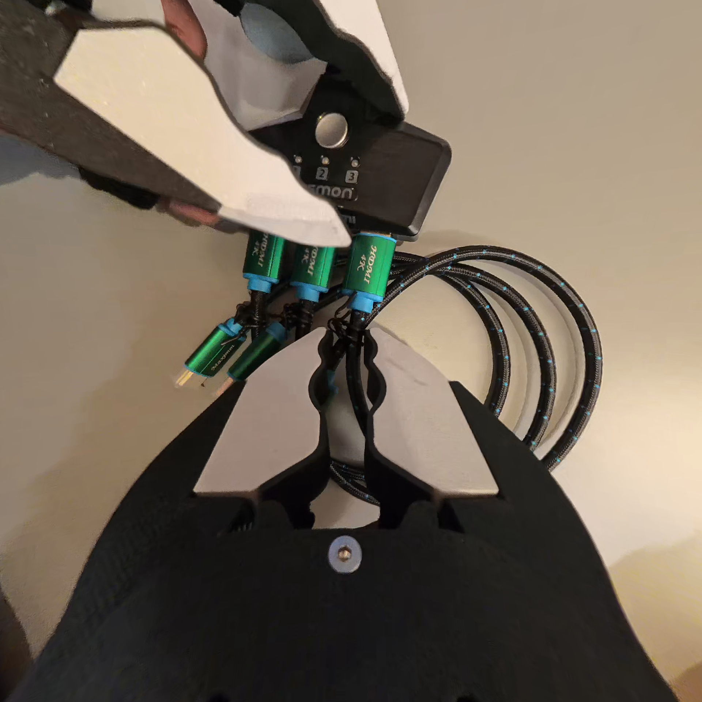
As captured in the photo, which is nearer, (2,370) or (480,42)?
(480,42)

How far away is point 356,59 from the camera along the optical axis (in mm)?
101

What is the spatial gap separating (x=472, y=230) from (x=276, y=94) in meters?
0.12

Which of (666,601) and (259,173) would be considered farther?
(666,601)

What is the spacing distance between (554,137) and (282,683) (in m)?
0.22

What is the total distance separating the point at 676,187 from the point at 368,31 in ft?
0.55

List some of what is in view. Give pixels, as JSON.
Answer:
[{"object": "braided black cable", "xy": [351, 364]}]

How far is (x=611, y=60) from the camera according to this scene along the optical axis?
0.475ft

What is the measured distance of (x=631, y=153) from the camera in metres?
0.15

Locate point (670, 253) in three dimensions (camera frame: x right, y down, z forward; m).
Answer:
(0.163, -0.050, 0.150)

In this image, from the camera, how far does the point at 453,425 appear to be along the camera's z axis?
79 millimetres

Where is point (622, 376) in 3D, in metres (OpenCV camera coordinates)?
(0.144, 0.013, 0.156)

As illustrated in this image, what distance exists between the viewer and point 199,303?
0.16 m

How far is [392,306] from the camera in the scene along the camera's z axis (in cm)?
15.8

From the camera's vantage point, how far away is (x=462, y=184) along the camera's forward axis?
152 mm

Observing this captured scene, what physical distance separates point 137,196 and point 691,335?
0.906 ft

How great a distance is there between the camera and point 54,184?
160mm

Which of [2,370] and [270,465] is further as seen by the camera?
[2,370]
